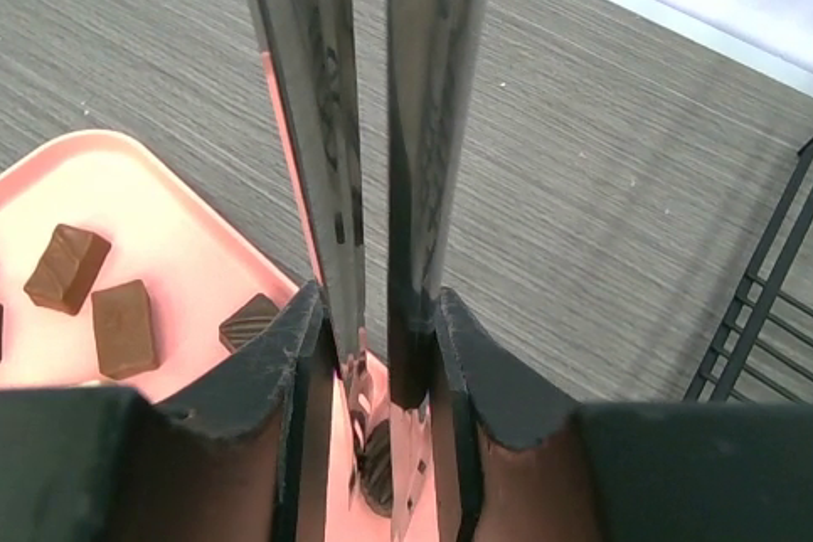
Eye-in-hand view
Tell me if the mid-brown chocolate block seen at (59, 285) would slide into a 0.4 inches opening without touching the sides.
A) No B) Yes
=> A)
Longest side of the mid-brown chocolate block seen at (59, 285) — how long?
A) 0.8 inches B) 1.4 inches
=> B)
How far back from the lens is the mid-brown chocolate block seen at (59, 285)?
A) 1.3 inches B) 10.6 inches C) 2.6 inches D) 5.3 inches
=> B)
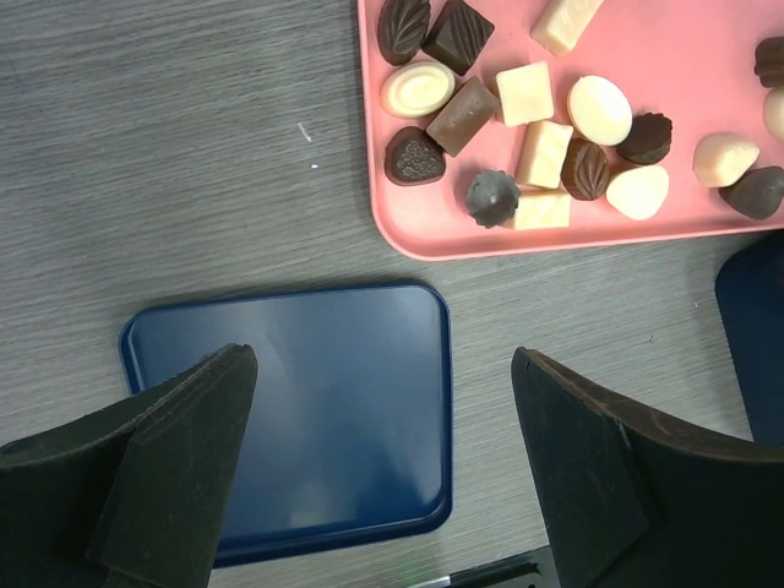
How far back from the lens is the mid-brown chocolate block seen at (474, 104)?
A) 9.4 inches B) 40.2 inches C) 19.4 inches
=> A)
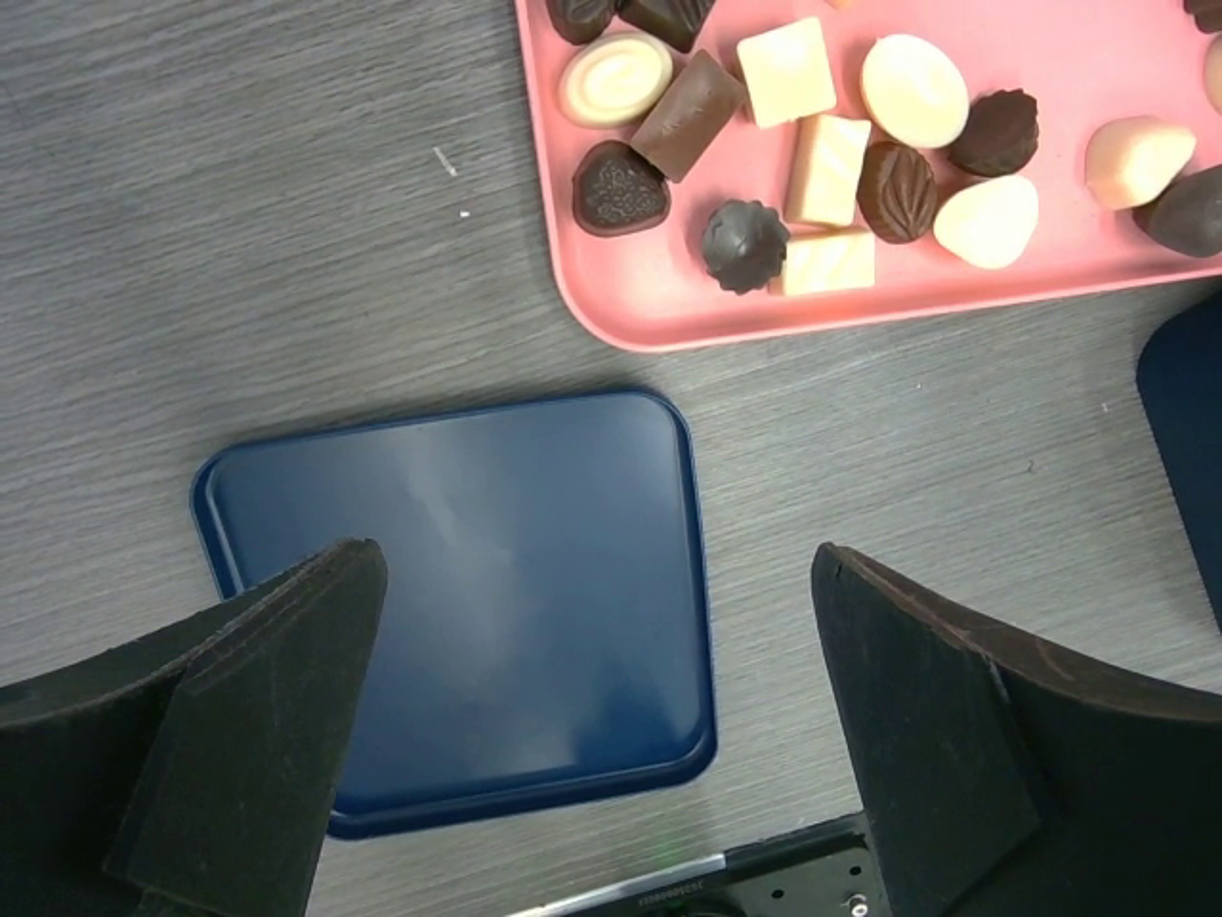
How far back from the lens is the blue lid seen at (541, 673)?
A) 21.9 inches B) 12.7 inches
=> B)
